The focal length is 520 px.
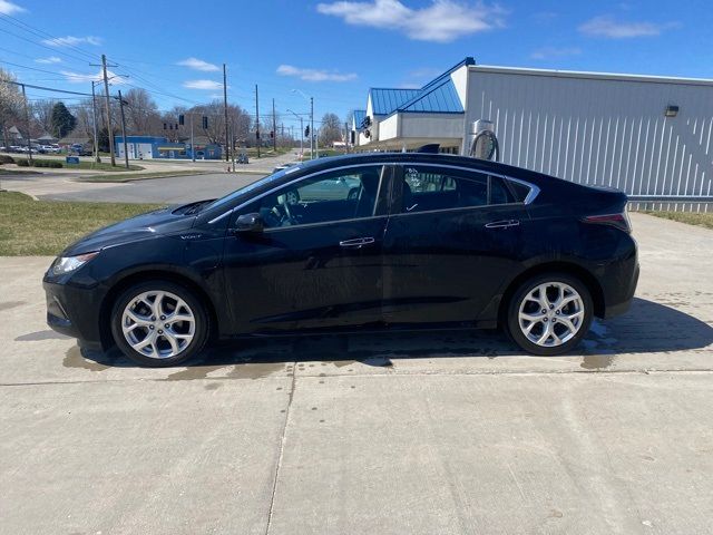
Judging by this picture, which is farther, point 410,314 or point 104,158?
point 104,158

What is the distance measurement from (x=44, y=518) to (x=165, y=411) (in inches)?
41.8

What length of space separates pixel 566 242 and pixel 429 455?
219 cm

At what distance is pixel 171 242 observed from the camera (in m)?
3.95

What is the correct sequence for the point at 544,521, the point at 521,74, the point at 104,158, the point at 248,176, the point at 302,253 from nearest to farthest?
1. the point at 544,521
2. the point at 302,253
3. the point at 521,74
4. the point at 248,176
5. the point at 104,158

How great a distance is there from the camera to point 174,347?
4.13 m

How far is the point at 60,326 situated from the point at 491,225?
3.49 metres

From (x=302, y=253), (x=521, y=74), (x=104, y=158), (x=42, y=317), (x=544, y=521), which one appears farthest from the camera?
(x=104, y=158)

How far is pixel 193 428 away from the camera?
3.27 metres

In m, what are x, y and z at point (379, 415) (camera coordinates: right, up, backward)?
(0.15, -0.96, -3.43)

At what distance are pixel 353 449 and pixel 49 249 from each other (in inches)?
307

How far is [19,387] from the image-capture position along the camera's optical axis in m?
3.87

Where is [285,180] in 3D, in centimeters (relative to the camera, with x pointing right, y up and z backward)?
(-56, 69, -416)

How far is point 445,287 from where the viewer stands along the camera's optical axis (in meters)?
4.21

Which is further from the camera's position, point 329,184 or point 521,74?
point 521,74

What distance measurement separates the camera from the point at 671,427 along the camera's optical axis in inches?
129

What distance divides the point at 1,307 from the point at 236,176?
39.6 metres

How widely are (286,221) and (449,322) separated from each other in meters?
1.57

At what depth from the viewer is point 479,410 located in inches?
137

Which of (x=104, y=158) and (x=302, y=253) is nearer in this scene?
(x=302, y=253)

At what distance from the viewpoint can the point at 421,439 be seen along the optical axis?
3139 mm

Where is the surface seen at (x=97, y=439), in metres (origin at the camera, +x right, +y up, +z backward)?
(-1.56, -1.04, -3.15)

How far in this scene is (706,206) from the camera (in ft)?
55.4
